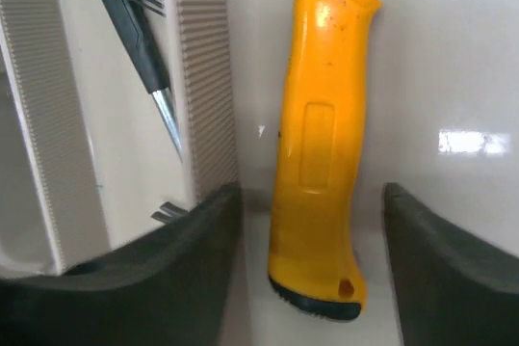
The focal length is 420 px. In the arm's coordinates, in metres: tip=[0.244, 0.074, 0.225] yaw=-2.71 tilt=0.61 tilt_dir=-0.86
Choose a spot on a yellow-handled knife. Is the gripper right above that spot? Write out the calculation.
Yellow-handled knife: pixel (322, 132)
Spot straight below the gripper: (310, 189)
Gap right in the image ≈ 0.005 m
Gap up in the image ≈ 0.023 m
Image right, in the arm's axes = (cos(yaw), sin(yaw)) = (cos(-2.71), sin(-2.71)) = (-0.908, -0.418)
Image up, in the arm's axes = (-sin(yaw), cos(yaw)) = (0.418, -0.908)
Move = gap right × image right + gap up × image up = 0.005 × (-0.908, -0.418) + 0.023 × (0.418, -0.908) = (0.005, -0.023) m
Goal = tip + move = (0.244, 0.074) + (0.005, -0.023) = (0.249, 0.051) m
Length of the move = √(0.005² + (-0.023)²) = 0.024 m
Lined up (within 0.02 m)? 0.024 ≥ 0.02, so no
